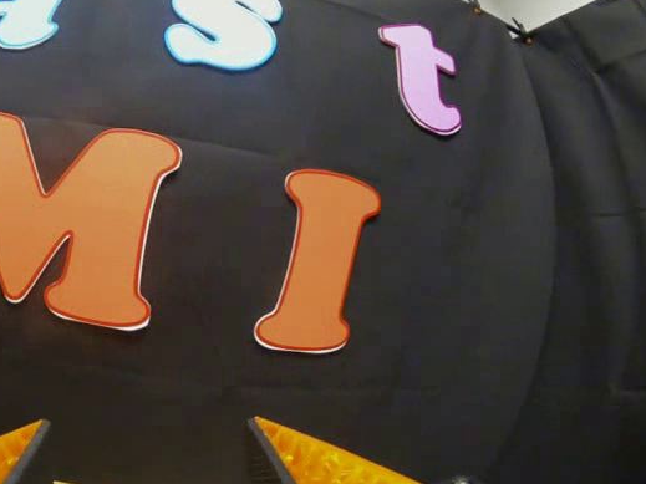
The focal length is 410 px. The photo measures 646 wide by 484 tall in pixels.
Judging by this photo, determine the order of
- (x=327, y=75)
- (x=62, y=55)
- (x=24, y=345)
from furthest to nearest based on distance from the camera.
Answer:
1. (x=327, y=75)
2. (x=62, y=55)
3. (x=24, y=345)

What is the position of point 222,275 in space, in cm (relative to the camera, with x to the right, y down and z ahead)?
(-13.6, 5.2, 52.4)

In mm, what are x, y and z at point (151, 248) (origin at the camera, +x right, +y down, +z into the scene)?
(-223, 9, 483)

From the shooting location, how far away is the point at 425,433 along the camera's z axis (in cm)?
70.1

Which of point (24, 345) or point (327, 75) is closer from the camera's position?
point (24, 345)

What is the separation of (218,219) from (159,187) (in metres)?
0.094

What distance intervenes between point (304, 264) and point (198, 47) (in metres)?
0.412

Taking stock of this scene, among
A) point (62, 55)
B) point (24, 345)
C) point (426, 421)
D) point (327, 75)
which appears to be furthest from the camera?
point (426, 421)

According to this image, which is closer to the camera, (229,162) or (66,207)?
(66,207)

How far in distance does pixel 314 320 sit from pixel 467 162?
1.489 feet

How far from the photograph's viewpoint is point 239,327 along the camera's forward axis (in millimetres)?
536

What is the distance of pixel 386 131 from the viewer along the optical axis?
0.656m

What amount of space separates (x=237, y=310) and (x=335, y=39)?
1.812 ft

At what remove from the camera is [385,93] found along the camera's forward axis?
2.186 feet

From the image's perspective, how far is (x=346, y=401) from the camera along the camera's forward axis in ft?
2.031

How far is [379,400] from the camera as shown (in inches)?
25.42

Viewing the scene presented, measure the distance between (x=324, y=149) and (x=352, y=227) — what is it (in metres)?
0.137

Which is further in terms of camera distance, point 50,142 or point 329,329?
point 329,329

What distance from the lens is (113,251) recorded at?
45.9 centimetres

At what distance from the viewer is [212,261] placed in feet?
1.702

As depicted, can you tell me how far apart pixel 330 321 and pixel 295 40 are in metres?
0.520

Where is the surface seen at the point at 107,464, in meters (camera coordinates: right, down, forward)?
(-0.301, 0.417, 0.477)

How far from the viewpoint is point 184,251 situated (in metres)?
0.503
